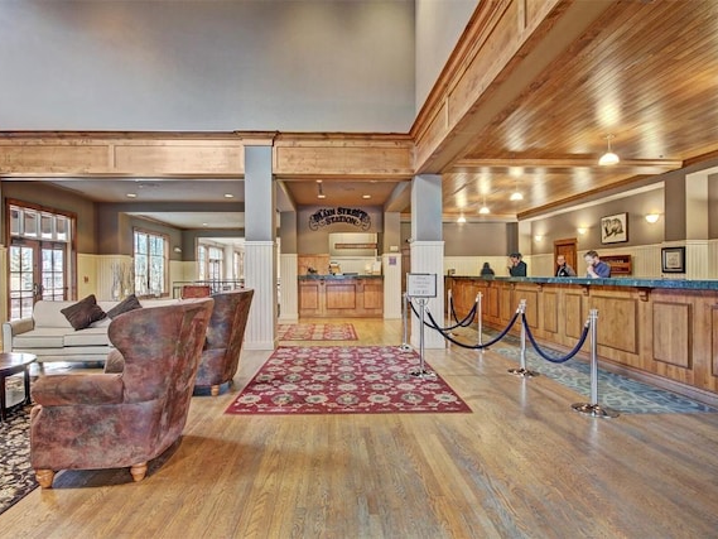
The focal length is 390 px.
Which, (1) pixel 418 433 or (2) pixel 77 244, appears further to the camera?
(2) pixel 77 244

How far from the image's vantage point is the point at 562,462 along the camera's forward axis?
2.45 m

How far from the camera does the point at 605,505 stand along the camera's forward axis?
6.63ft

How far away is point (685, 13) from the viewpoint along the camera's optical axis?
300cm

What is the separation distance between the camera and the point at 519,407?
344cm

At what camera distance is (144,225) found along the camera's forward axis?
1108cm

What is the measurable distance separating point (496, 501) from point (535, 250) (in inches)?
458

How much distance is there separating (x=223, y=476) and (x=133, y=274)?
952 centimetres

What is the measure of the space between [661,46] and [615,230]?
6793 millimetres

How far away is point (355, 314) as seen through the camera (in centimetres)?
989

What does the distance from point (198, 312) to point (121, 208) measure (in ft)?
29.7

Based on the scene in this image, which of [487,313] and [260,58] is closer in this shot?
[260,58]

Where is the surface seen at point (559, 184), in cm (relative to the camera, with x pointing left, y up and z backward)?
(-434, 184, -868)

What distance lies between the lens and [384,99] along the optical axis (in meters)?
6.01

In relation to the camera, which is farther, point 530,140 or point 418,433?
point 530,140

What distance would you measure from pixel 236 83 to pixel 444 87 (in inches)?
130

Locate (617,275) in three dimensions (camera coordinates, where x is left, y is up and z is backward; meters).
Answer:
(-5.78, -0.14, -9.01)

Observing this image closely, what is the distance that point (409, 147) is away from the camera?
20.0 ft

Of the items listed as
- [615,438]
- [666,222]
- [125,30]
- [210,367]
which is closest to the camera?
[615,438]

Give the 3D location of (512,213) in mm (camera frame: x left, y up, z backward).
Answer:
(-4888, 1774, -12684)

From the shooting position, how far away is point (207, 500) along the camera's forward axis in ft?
6.58

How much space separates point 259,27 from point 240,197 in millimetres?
4105

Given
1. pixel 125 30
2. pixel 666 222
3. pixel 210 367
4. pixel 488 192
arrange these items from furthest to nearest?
1. pixel 488 192
2. pixel 666 222
3. pixel 125 30
4. pixel 210 367
